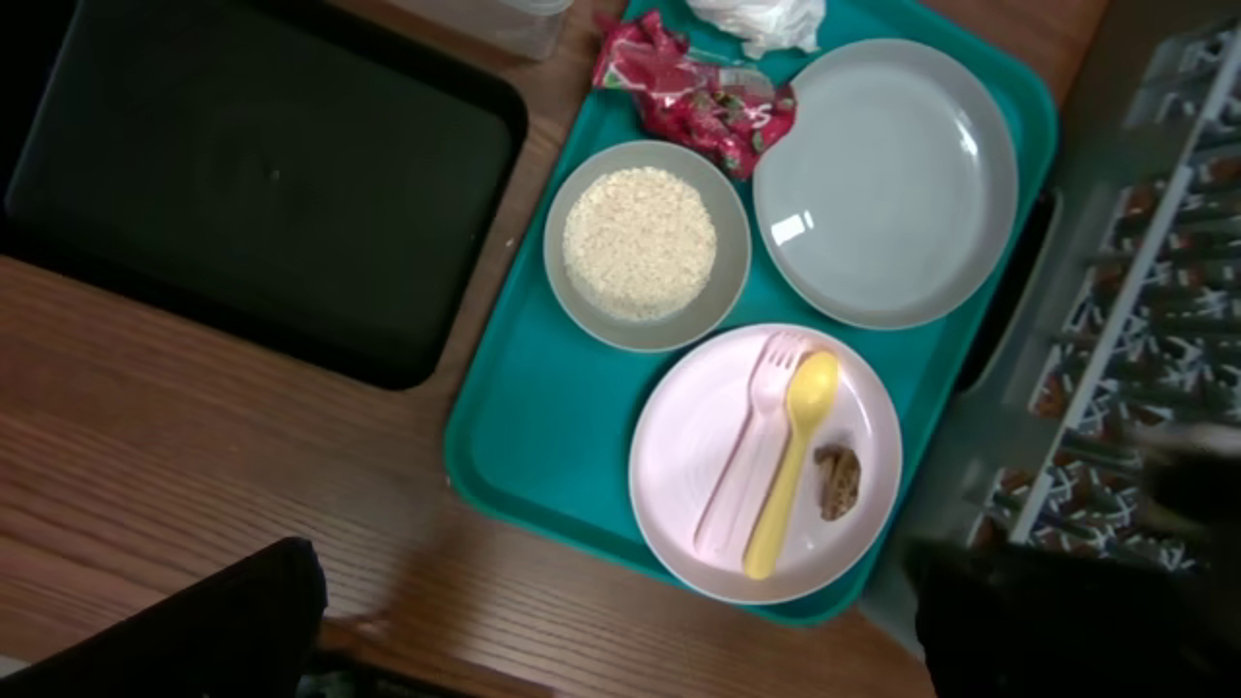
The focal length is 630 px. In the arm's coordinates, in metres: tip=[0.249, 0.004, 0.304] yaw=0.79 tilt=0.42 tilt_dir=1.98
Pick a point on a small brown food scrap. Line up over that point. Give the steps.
Small brown food scrap: at (834, 456)
Where the gripper would land: (538, 371)
Offset right in the picture ≈ 0.198 m
Offset up in the picture ≈ -0.057 m
Picture right, in the arm's axes = (cos(yaw), sin(yaw)) = (cos(0.79), sin(0.79)) = (0.704, 0.710)
Picture up, in the arm's axes = (-sin(yaw), cos(yaw)) = (-0.710, 0.704)
Move = offset right × picture right + offset up × picture up = 0.198 × (0.704, 0.710) + (-0.057) × (-0.710, 0.704) = (0.180, 0.100) m
New position = tip + move = (0.249, 0.004) + (0.180, 0.100) = (0.429, 0.104) m
Length of the move = √(0.180² + 0.100²) = 0.206 m
Lined up before the move (within 0.02 m)? 0.206 ≥ 0.02, so no
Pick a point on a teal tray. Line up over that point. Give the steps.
Teal tray: at (557, 388)
Where the gripper would land: (538, 371)
Offset right in the picture ≈ 0.012 m
Offset up in the picture ≈ -0.011 m
Picture right, in the arm's axes = (cos(yaw), sin(yaw)) = (cos(0.79), sin(0.79)) = (0.704, 0.710)
Picture up, in the arm's axes = (-sin(yaw), cos(yaw)) = (-0.710, 0.704)
Move = offset right × picture right + offset up × picture up = 0.012 × (0.704, 0.710) + (-0.011) × (-0.710, 0.704) = (0.016, 0.001) m
New position = tip + move = (0.249, 0.004) + (0.016, 0.001) = (0.265, 0.005) m
Length of the move = √(0.016² + 0.001²) = 0.016 m
Lined up before the move (within 0.02 m)? 0.016 < 0.02, so yes
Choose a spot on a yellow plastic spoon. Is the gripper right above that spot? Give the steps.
Yellow plastic spoon: at (817, 379)
Where the gripper would land: (538, 371)
Offset right in the picture ≈ 0.181 m
Offset up in the picture ≈ -0.004 m
Picture right, in the arm's axes = (cos(yaw), sin(yaw)) = (cos(0.79), sin(0.79)) = (0.704, 0.710)
Picture up, in the arm's axes = (-sin(yaw), cos(yaw)) = (-0.710, 0.704)
Move = offset right × picture right + offset up × picture up = 0.181 × (0.704, 0.710) + (-0.004) × (-0.710, 0.704) = (0.130, 0.126) m
New position = tip + move = (0.249, 0.004) + (0.130, 0.126) = (0.379, 0.130) m
Length of the move = √(0.130² + 0.126²) = 0.181 m
Lined up (within 0.02 m)? 0.181 ≥ 0.02, so no
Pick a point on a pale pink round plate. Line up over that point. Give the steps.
Pale pink round plate: at (695, 408)
Where the gripper would land: (538, 371)
Offset right in the picture ≈ 0.102 m
Offset up in the picture ≈ -0.025 m
Picture right, in the arm's axes = (cos(yaw), sin(yaw)) = (cos(0.79), sin(0.79)) = (0.704, 0.710)
Picture up, in the arm's axes = (-sin(yaw), cos(yaw)) = (-0.710, 0.704)
Move = offset right × picture right + offset up × picture up = 0.102 × (0.704, 0.710) + (-0.025) × (-0.710, 0.704) = (0.090, 0.055) m
New position = tip + move = (0.249, 0.004) + (0.090, 0.055) = (0.339, 0.059) m
Length of the move = √(0.090² + 0.055²) = 0.105 m
Lined up before the move (within 0.02 m)? 0.105 ≥ 0.02, so no
